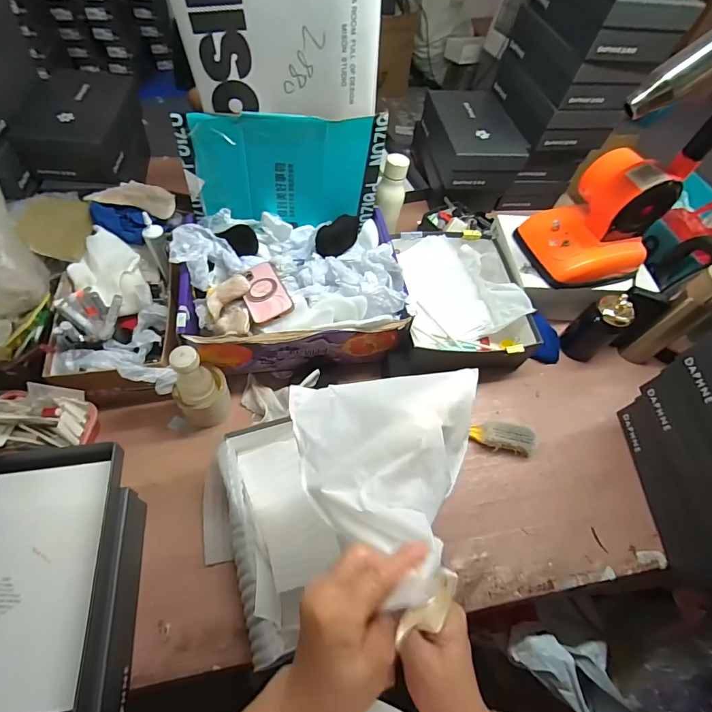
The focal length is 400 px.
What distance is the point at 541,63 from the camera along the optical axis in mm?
896

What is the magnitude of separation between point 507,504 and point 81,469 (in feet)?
2.217

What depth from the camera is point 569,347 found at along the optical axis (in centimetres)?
88.0

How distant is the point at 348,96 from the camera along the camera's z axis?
623 mm

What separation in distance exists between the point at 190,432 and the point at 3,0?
95.2 cm

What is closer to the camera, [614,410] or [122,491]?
[122,491]

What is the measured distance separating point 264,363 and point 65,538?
382mm

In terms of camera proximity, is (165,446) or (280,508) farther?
(165,446)

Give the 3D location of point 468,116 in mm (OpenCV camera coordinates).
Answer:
(282, -613, 1015)

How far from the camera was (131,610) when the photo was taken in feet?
1.787

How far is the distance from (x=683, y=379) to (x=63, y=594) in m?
0.893

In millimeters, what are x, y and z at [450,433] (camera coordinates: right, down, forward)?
(96, 79, 422)

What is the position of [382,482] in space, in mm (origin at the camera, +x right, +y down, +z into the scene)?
(22, 112, 359)

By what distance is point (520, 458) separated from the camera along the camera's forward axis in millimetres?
749

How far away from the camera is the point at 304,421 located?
0.432m

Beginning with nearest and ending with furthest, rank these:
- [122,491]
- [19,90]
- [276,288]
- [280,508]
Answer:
[122,491] < [280,508] < [276,288] < [19,90]

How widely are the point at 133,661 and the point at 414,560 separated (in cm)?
49.6

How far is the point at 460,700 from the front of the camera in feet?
1.040

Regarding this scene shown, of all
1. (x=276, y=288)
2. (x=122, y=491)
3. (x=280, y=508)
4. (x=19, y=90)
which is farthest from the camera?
(x=19, y=90)

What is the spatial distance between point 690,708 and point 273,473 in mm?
933

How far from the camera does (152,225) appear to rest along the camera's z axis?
28.52 inches

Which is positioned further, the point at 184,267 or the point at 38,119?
the point at 38,119

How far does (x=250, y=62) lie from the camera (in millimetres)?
571
